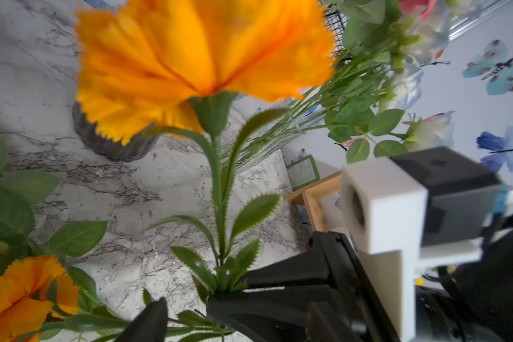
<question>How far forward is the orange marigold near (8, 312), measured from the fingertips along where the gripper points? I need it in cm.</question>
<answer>2.0</answer>
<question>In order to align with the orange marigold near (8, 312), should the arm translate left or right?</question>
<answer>left</answer>
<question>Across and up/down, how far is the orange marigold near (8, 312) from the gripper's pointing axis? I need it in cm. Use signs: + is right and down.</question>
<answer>-13.6, 2.8</answer>
